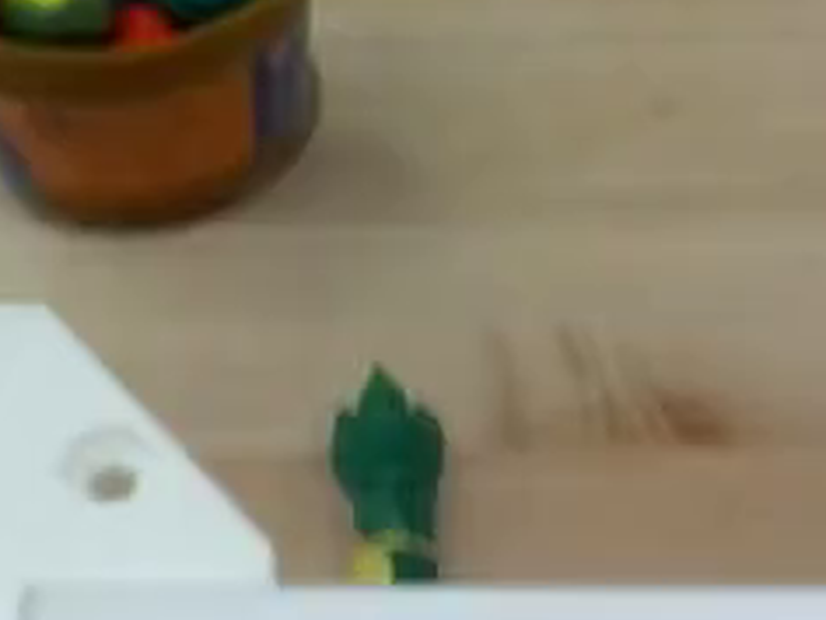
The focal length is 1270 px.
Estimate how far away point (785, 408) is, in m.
0.411
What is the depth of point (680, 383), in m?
0.417
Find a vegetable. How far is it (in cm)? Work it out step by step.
Location: (393, 467)
Edges: (334, 474), (442, 474)
Span in the image = 442 - 334 = 108 px
Actual span ~ 3.3 cm
Distance = focal length * actual span / span in the image = 1270 * 3.3 / 108 = 38.8 cm
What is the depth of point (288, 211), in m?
0.469
